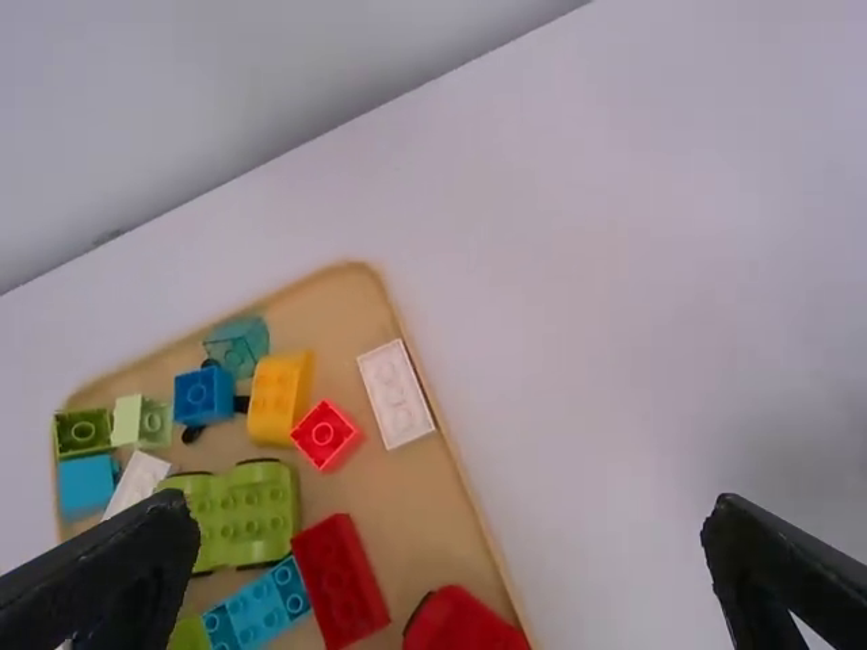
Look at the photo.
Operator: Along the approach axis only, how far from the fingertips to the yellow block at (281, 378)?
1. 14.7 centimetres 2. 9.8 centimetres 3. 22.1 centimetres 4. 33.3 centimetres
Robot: 3.
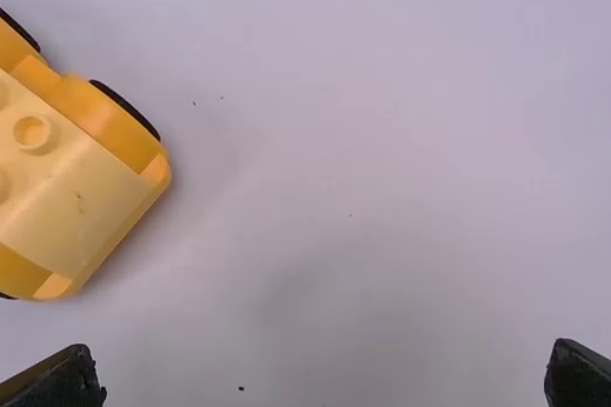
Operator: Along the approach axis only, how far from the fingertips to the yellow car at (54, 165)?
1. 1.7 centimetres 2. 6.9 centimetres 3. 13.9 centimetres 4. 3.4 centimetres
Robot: 4.
